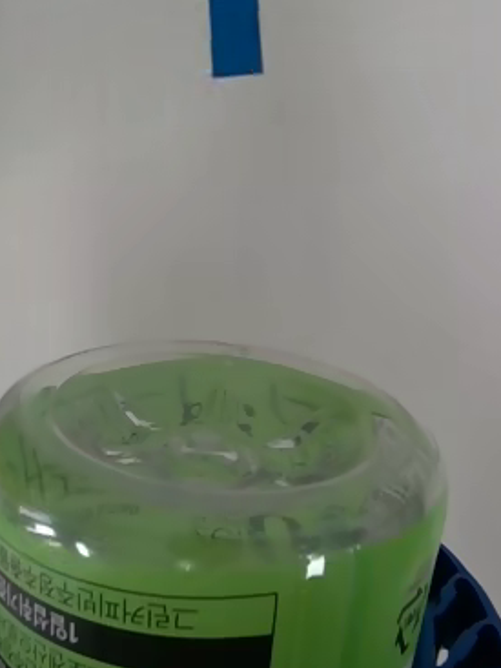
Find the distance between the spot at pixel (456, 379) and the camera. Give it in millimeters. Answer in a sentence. The estimated depth of the spot at pixel (456, 379) from the camera is 247mm.
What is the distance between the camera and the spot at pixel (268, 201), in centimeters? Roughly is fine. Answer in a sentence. From the lens, the spot at pixel (268, 201) is about 26cm away.
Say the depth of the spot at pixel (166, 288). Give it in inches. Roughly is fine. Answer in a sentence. In camera coordinates, the spot at pixel (166, 288) has a depth of 10in.
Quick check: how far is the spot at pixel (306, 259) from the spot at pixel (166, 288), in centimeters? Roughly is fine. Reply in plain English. Straight-line distance, the spot at pixel (306, 259) to the spot at pixel (166, 288): 5cm.
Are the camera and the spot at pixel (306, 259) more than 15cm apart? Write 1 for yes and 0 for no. 1
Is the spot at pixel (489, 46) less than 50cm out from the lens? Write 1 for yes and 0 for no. 1
